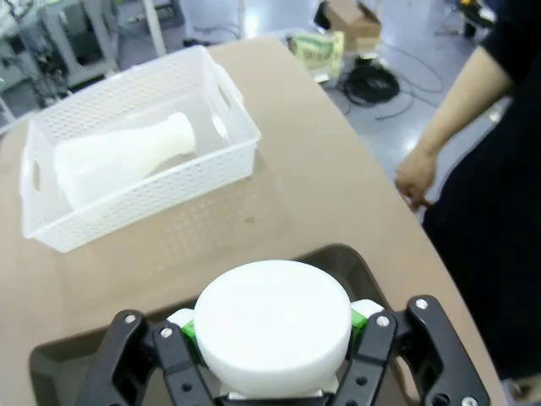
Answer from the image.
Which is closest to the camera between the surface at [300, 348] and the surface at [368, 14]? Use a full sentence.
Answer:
Out of the surface at [300, 348] and the surface at [368, 14], closest to the camera is the surface at [300, 348].
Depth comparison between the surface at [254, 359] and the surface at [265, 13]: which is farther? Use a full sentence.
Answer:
Seen from the camera, of the surface at [254, 359] and the surface at [265, 13] the further one is the surface at [265, 13].
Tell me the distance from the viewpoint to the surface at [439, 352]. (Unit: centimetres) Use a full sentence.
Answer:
The distance from the camera to the surface at [439, 352] is 7.7 cm.
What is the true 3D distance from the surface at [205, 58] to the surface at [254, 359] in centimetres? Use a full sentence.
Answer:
The estimated distance from the surface at [254, 359] to the surface at [205, 58] is 42.1 cm.
